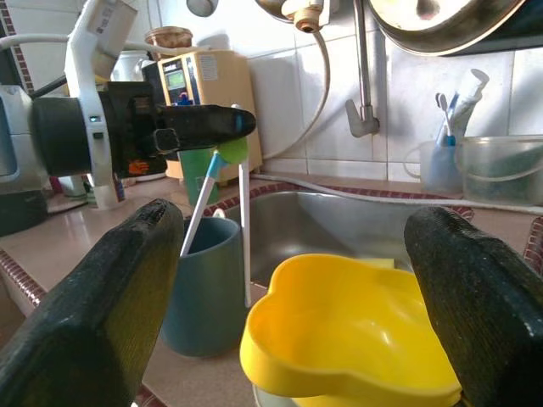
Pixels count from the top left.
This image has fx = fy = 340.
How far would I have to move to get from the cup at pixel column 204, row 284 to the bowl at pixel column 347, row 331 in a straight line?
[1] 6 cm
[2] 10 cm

[2] 10 cm

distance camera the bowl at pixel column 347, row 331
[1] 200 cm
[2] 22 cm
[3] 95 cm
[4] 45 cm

[2] 22 cm

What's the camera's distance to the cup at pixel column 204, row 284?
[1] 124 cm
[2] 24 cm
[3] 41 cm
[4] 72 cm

[2] 24 cm

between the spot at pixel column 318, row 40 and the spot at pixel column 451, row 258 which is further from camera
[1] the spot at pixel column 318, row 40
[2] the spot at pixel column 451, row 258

[1] the spot at pixel column 318, row 40

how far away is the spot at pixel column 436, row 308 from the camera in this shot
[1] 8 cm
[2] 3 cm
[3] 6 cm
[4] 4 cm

[1] 8 cm

